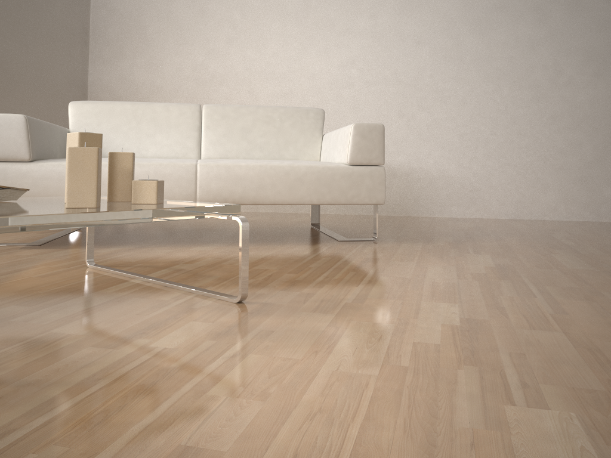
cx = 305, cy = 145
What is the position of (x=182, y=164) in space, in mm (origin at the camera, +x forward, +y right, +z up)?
(2341, -549, -87)

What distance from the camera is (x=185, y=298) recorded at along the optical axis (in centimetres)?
138

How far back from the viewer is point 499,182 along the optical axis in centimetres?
402

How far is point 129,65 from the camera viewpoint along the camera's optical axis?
4930 mm

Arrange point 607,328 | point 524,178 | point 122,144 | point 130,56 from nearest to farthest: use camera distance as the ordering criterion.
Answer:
point 607,328, point 122,144, point 524,178, point 130,56

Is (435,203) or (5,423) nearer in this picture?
(5,423)

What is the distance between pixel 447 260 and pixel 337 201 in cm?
62

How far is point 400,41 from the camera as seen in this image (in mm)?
4278

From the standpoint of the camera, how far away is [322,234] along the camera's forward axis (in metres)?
2.86

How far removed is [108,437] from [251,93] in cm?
403

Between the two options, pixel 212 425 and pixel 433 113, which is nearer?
pixel 212 425

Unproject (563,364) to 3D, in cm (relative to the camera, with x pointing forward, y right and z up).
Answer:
(92, 45, -38)

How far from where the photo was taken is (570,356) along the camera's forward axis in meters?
0.96

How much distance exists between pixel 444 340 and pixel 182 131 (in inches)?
86.4

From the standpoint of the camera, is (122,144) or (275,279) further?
(122,144)

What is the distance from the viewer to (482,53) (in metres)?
4.10

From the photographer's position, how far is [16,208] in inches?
45.0

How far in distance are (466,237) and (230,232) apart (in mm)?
1278

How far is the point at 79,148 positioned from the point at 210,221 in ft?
8.12

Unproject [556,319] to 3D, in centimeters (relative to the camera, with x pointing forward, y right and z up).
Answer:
(120, 58, -40)

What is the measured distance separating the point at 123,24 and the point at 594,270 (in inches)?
176

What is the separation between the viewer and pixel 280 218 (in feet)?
12.7

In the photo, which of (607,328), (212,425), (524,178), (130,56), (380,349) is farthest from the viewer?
(130,56)
